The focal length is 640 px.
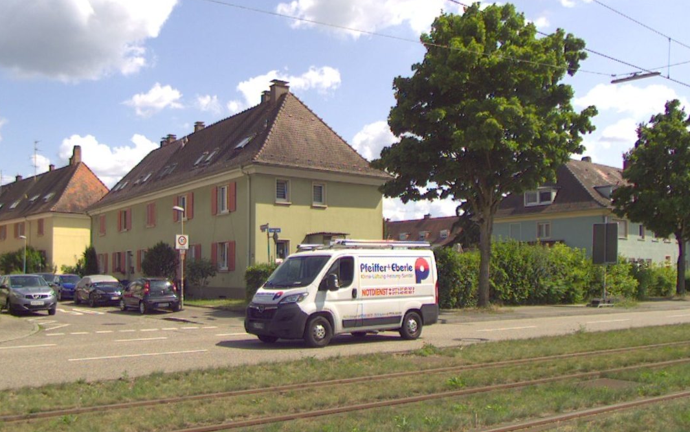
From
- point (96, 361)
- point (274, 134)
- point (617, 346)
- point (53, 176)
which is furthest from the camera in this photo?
point (53, 176)

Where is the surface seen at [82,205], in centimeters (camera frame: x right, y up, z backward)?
(-2376, 101, -5514)

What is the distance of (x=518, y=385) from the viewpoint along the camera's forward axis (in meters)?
8.64

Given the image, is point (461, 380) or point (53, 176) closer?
point (461, 380)

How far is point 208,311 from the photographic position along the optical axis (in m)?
23.2

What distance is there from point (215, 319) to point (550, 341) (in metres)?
11.1

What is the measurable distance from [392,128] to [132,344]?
18554 mm

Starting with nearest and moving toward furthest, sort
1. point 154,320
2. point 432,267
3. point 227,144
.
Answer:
point 432,267, point 154,320, point 227,144

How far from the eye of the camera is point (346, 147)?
34.6 metres

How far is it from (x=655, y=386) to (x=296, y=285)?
8.09 meters

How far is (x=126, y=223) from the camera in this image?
42.1 m

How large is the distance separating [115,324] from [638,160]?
36868 mm

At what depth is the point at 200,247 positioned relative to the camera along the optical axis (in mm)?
33517

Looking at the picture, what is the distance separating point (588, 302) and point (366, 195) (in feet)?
38.1

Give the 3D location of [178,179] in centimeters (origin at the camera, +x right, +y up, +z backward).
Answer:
(-928, 201, -3464)

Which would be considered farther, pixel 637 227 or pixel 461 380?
pixel 637 227

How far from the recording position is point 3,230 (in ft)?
197

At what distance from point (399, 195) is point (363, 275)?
12.1m

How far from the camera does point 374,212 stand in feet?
114

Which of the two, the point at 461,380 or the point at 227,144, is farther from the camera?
the point at 227,144

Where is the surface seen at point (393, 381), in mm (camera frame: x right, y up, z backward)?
(650, -2210, -8936)

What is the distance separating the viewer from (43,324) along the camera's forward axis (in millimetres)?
18802

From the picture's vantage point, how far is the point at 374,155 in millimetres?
29787
